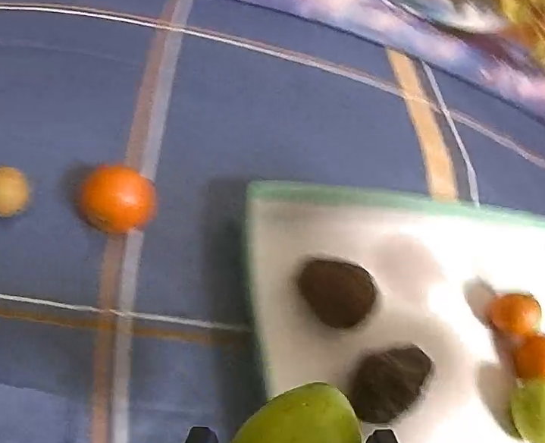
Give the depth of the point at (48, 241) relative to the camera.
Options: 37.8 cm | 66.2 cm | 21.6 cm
21.6 cm
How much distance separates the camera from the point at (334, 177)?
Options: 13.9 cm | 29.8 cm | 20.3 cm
29.8 cm
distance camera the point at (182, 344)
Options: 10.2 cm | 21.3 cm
21.3 cm
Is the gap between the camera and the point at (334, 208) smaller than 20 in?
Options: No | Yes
Yes
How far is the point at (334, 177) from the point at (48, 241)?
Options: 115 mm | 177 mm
177 mm
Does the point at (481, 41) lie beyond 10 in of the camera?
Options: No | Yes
Yes
